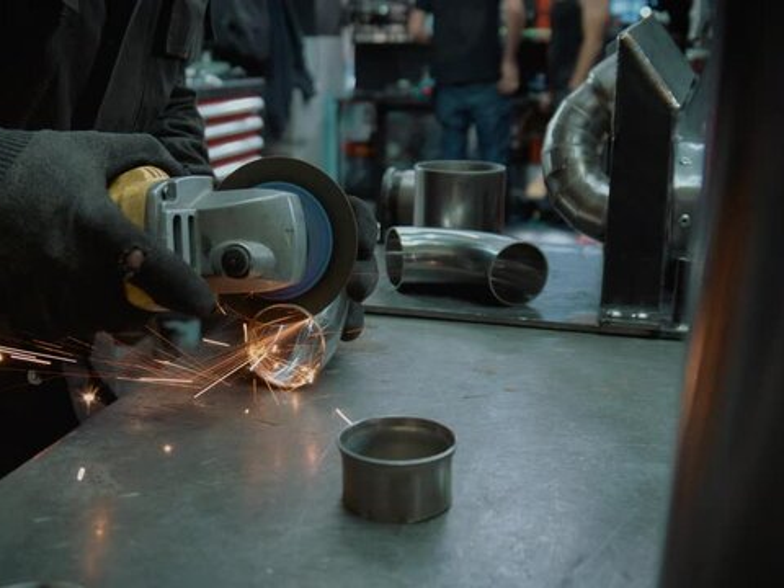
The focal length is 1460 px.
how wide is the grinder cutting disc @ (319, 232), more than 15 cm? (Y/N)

N.

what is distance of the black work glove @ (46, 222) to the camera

89.7 cm.

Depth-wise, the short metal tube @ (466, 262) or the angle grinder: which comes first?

The angle grinder.

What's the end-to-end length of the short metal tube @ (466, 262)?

15.1 cm.

